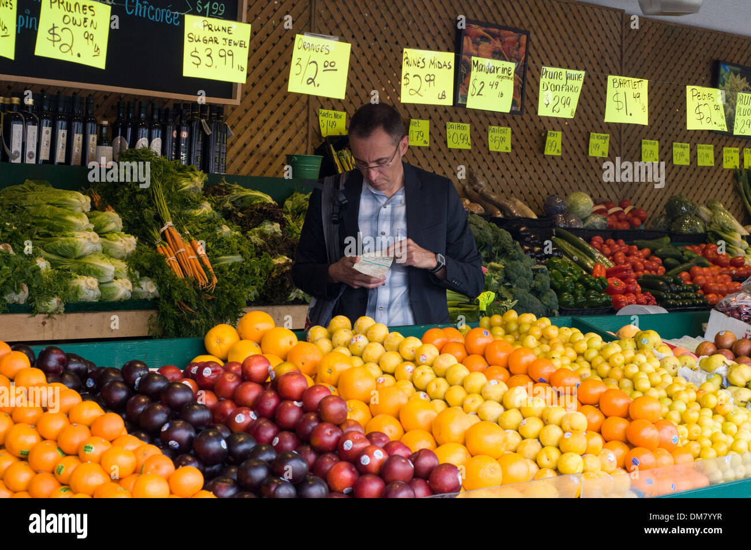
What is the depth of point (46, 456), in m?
1.48
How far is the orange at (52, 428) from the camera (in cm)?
157.3
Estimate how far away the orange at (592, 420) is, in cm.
198.0
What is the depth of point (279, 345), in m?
2.25
